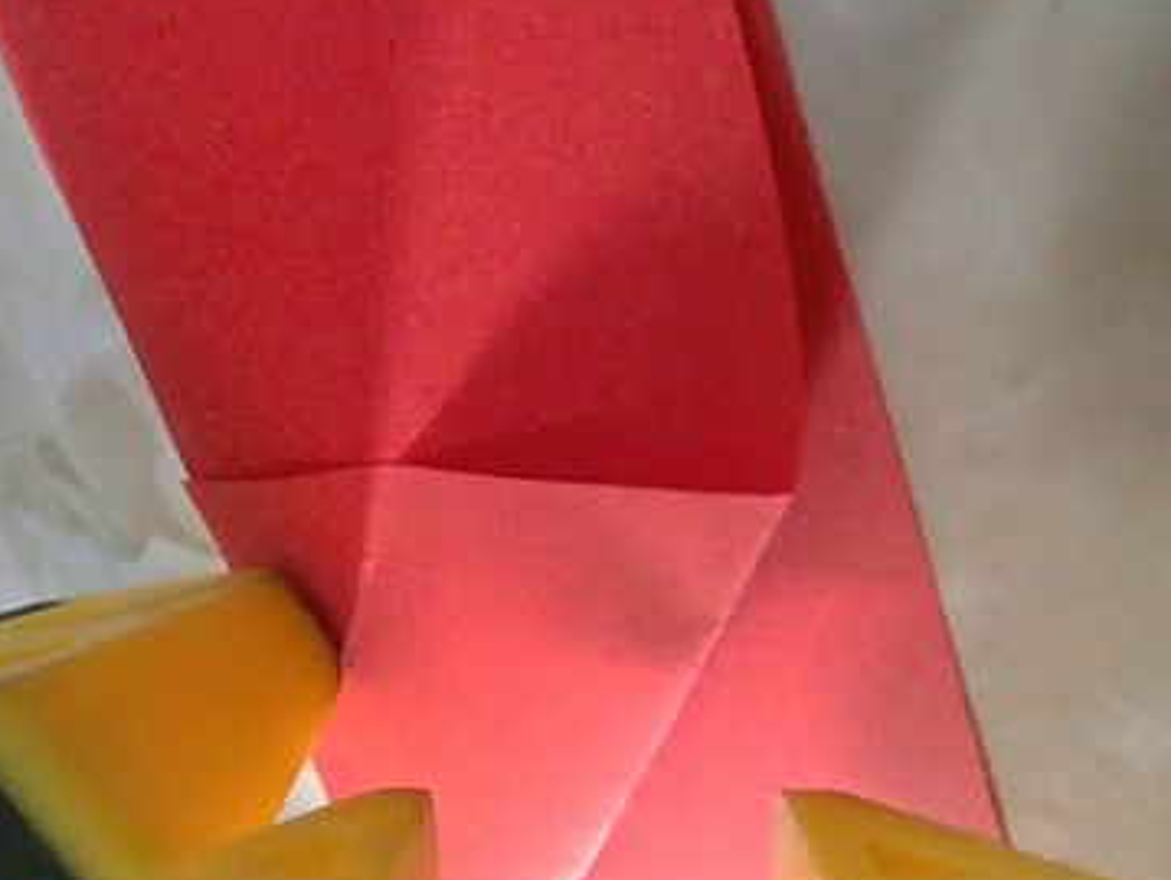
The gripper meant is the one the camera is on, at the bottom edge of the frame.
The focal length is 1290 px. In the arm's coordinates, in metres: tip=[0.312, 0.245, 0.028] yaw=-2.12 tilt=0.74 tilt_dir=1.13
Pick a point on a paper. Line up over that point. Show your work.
Paper: at (371, 57)
Spot straight below the gripper: (748, 723)
Error right in the picture ≈ -0.040 m
Error up in the picture ≈ 0.047 m
Picture right, in the arm's axes = (cos(yaw), sin(yaw)) = (cos(-2.12), sin(-2.12)) = (-0.522, -0.853)
Picture up, in the arm's axes = (-sin(yaw), cos(yaw)) = (0.853, -0.522)
Move = error right × picture right + error up × picture up = -0.040 × (-0.522, -0.853) + 0.047 × (0.853, -0.522) = (0.061, 0.010) m
New position = tip + move = (0.312, 0.245) + (0.061, 0.010) = (0.373, 0.255) m
Distance to move = √(0.061² + 0.010²) = 0.062 m
Lined up already (within 0.02 m)? 0.062 ≥ 0.02, so no
